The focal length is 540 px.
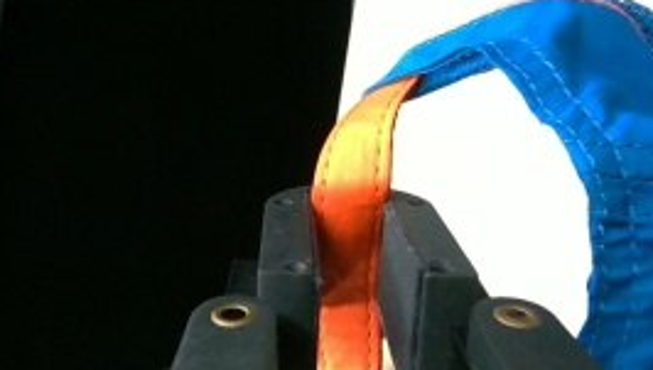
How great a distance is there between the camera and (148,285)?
118.9cm

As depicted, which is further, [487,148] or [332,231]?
[487,148]

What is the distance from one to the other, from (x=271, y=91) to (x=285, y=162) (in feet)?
0.590

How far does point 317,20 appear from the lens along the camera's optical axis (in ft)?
4.483

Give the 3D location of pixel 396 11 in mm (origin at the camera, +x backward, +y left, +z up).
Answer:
(-621, -79, 200)

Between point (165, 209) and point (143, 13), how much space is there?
1.409 feet

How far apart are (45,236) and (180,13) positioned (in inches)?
22.02

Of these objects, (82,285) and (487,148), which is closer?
(487,148)

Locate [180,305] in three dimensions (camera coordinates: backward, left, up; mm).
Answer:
(-1235, 344, -284)

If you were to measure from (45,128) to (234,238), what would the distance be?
1.596 feet

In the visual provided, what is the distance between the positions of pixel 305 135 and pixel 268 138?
0.104 m

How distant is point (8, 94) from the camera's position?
1.003m

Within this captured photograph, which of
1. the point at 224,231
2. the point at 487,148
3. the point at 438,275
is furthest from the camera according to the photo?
the point at 224,231

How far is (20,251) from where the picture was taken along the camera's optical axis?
1036 millimetres

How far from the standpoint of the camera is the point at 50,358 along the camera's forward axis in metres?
1.087

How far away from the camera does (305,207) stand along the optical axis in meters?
0.104

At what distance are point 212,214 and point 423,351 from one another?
121.0cm

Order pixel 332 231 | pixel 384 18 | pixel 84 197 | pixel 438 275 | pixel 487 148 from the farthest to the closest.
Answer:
pixel 84 197 → pixel 384 18 → pixel 487 148 → pixel 332 231 → pixel 438 275

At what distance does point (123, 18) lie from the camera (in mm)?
1111

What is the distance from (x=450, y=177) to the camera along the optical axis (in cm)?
51.6

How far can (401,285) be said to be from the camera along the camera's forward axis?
0.087m

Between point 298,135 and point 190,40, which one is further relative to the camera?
point 298,135

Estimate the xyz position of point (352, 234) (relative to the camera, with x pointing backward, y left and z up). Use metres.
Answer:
(-0.108, -0.005, -0.010)
